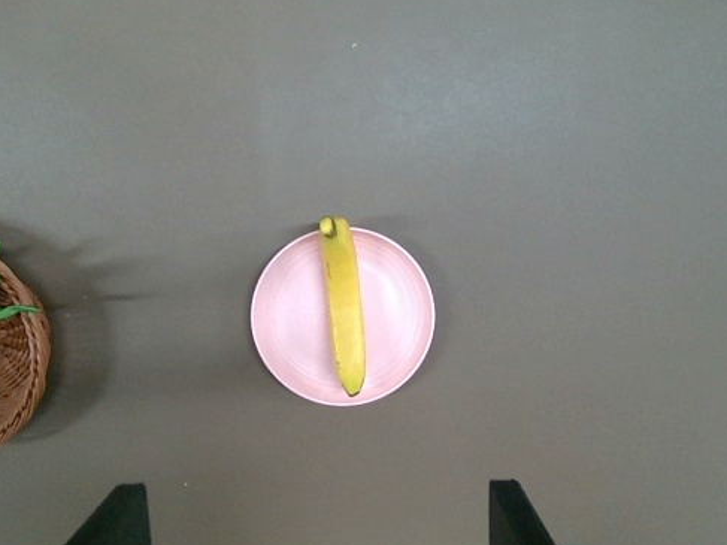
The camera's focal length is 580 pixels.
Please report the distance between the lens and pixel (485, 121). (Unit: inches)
24.3in

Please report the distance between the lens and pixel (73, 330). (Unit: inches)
25.1in

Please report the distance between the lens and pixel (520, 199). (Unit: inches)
24.9in

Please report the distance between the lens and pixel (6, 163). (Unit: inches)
24.0in

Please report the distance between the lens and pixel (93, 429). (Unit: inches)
25.8in

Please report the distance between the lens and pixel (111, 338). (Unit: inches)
25.2in

